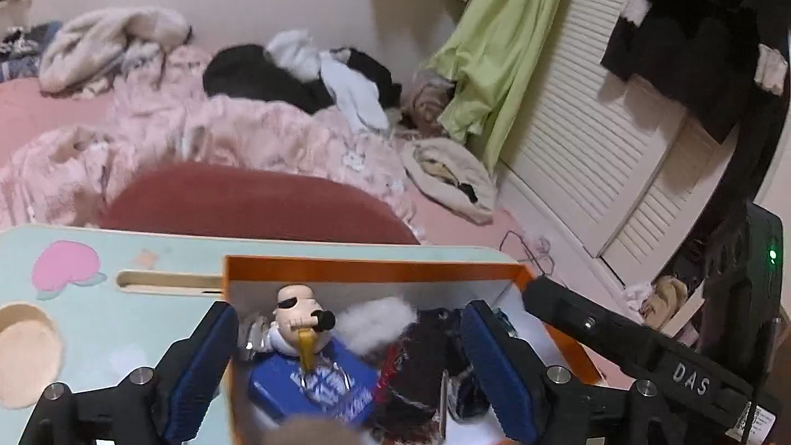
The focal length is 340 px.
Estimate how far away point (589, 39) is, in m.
0.713
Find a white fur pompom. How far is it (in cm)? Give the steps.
Location: (370, 326)
Endpoints: (364, 302), (386, 346)
Apparent span = √((386 - 364)² + (346 - 302)²) = 49 px
Real span ≈ 3.1 cm
Distance = focal length × real span / apparent span = 340 × 3.1 / 49 = 21.5 cm
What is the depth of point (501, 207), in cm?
100.6
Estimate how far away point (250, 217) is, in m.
0.304
